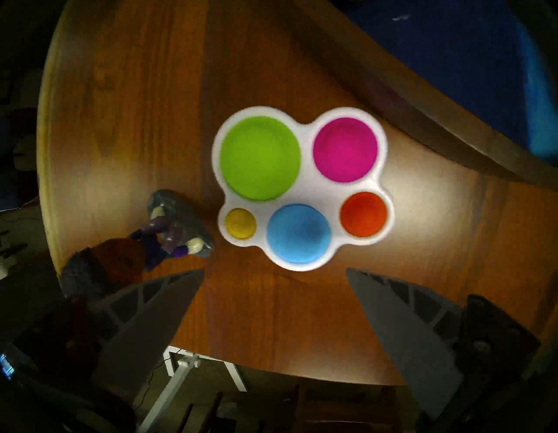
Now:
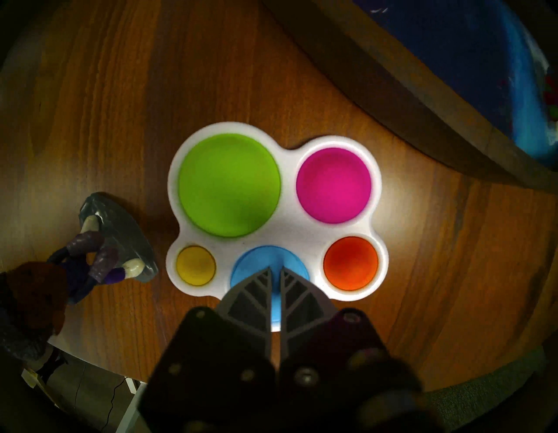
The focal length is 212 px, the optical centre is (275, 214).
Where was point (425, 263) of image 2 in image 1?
[443, 254]
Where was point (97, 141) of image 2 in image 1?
[161, 146]
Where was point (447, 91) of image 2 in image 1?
[448, 101]
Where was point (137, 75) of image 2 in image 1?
[192, 92]
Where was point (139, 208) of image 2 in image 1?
[197, 200]
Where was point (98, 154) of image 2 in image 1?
[163, 157]
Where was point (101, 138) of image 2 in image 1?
[165, 144]
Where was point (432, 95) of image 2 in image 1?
[434, 106]
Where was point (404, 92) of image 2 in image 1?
[410, 105]
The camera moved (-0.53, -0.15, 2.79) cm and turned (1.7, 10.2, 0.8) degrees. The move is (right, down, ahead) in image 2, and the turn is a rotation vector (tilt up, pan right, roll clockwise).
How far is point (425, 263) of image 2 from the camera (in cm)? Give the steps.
Match in image 1: (443, 254)
Lens distortion: too large to triangulate
Estimated depth ~ 14.3 cm
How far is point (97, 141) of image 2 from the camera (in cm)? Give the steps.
Match in image 1: (161, 146)
Lens distortion: too large to triangulate
Estimated depth ~ 12.6 cm
